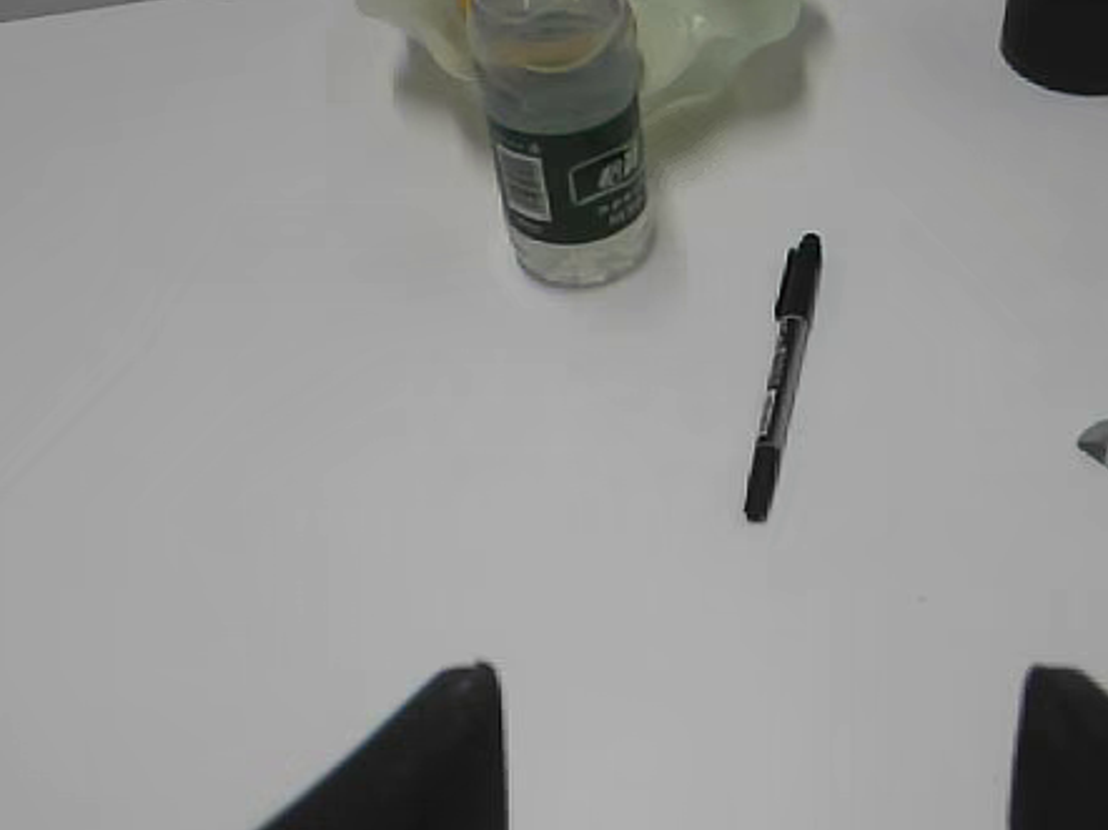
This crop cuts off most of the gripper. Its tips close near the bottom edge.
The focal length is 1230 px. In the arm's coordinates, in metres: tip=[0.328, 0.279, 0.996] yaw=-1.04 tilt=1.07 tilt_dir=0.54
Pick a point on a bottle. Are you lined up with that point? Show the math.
Bottle: pixel (562, 116)
Spot straight below the gripper: below the picture
Error right in the picture ≈ -0.066 m
Error up in the picture ≈ 0.316 m
Picture right, in the arm's axes = (cos(yaw), sin(yaw)) = (cos(-1.04), sin(-1.04)) = (0.506, -0.862)
Picture up, in the arm's axes = (-sin(yaw), cos(yaw)) = (0.862, 0.506)
Move = error right * picture right + error up * picture up = -0.066 * (0.506, -0.862) + 0.316 * (0.862, 0.506) = (0.239, 0.217) m
Goal = tip + move = (0.328, 0.279) + (0.239, 0.217) = (0.567, 0.496) m
Distance to move = sqrt(0.239^2 + 0.217^2) = 0.323 m
Lined up (within 0.02 m)? 0.323 >= 0.02, so no
